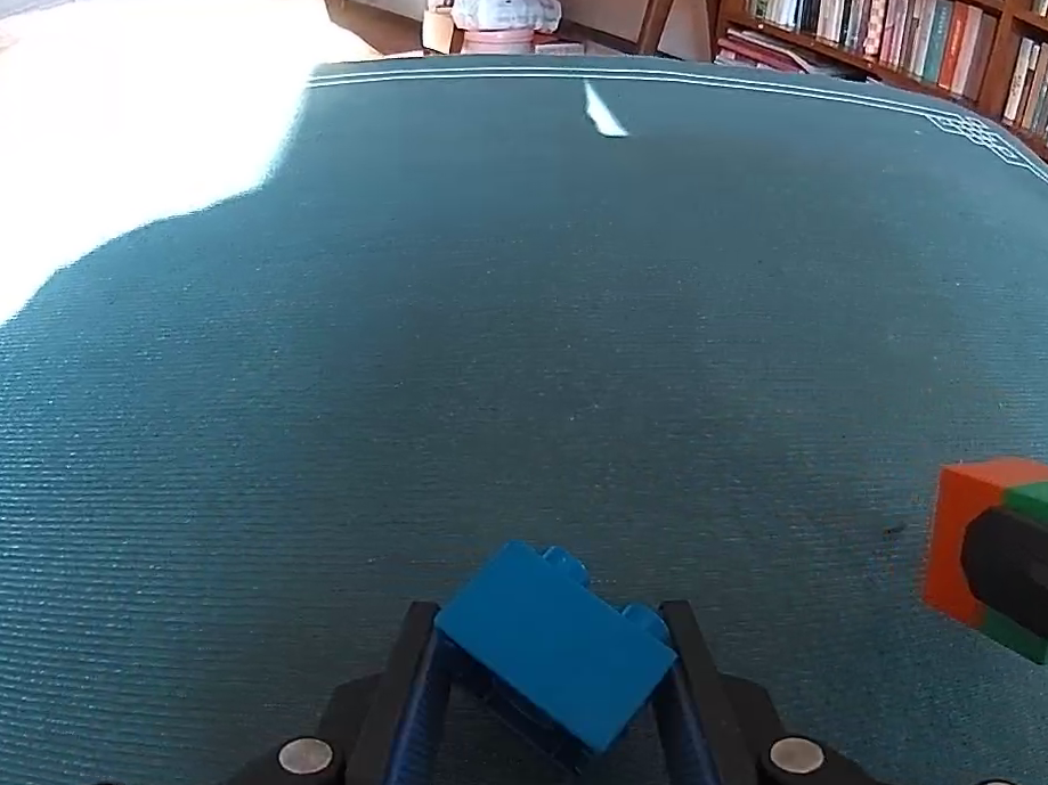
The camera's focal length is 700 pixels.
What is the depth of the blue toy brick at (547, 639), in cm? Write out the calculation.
Physical size ≈ 3.0 cm
Edge pixels: (472, 578), (636, 711)
Apparent size = sqrt((636 - 472)^2 + (711 - 578)^2) = 211 px
Distance from the camera = focal length * physical size / apparent size = 700 * 3.0 / 211 = 10.0 cm
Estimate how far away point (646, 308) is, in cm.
21.5
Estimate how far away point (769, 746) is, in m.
0.08
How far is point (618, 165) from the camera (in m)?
0.29
